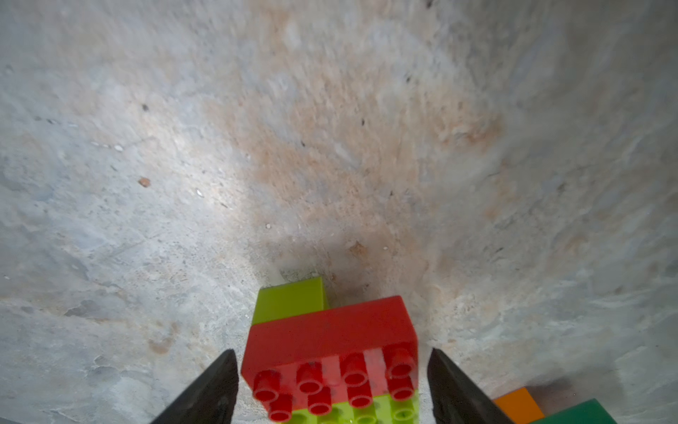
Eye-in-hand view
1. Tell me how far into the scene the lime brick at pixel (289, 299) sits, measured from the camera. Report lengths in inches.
4.2in
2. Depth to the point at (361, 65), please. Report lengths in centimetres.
7.7cm
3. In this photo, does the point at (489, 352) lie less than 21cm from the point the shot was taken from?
yes
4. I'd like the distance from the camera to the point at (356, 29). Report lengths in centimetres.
7.2cm
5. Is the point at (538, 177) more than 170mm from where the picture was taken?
no
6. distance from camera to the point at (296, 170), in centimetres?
9.1cm
